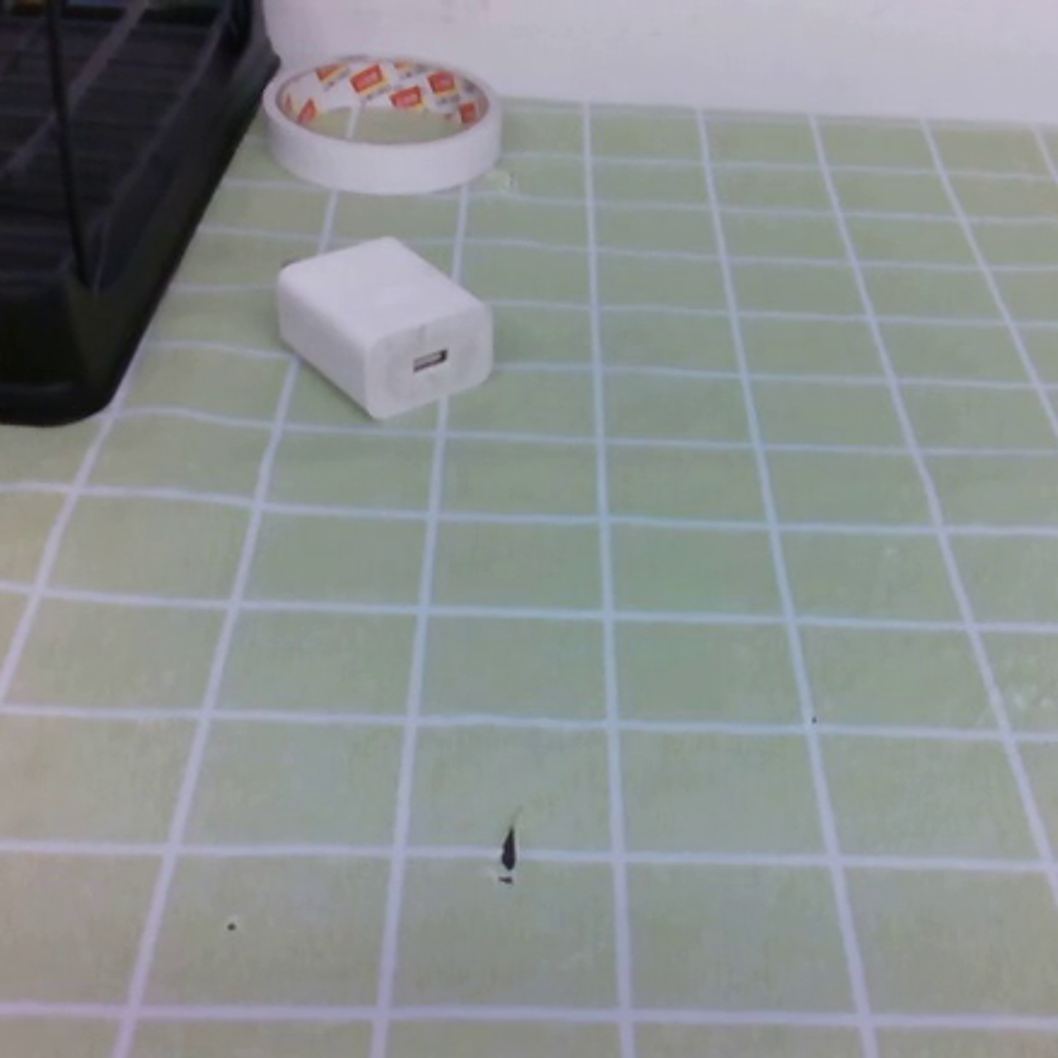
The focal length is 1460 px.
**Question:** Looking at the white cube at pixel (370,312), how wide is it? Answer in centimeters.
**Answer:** 6.4 centimeters

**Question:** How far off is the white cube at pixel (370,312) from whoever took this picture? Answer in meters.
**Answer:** 0.447 meters

